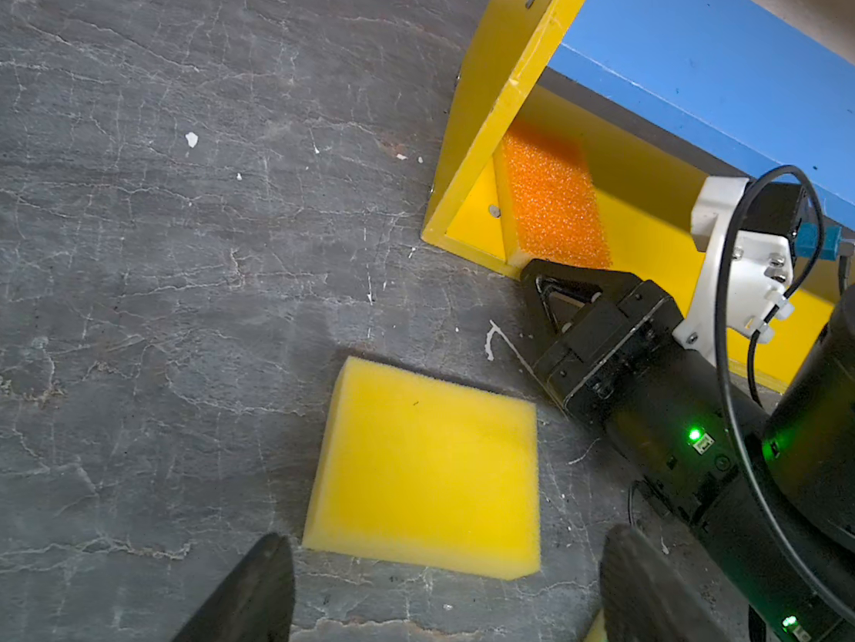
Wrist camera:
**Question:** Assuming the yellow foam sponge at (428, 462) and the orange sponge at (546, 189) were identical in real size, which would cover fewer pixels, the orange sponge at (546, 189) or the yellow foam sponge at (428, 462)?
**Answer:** The orange sponge

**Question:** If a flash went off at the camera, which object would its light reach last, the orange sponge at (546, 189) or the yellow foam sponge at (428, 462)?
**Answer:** The orange sponge

